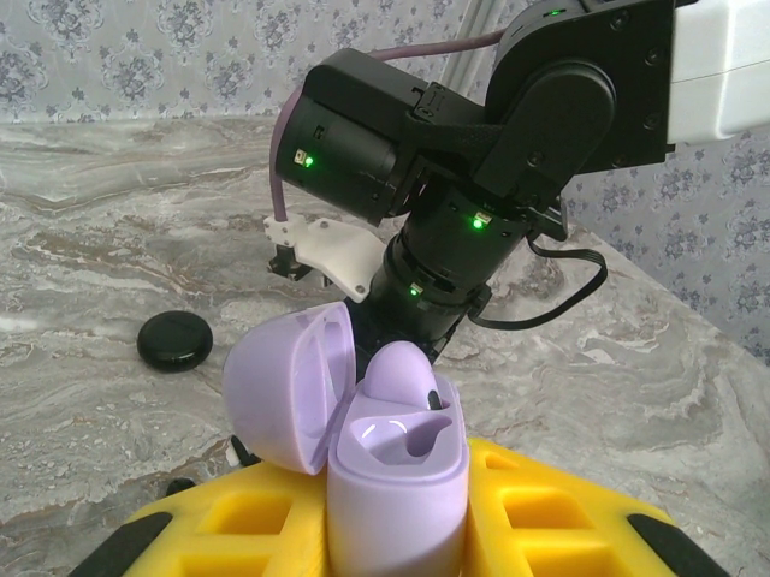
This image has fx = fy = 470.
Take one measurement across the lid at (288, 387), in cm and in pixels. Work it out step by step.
True size ≈ 2.3 cm
Edges: (285, 466), (292, 314)
Size in pixels = sqrt((292 - 285)^2 + (466 - 314)^2) = 152 px
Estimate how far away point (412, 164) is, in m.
0.220
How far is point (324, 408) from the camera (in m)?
0.073
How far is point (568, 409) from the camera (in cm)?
41.8
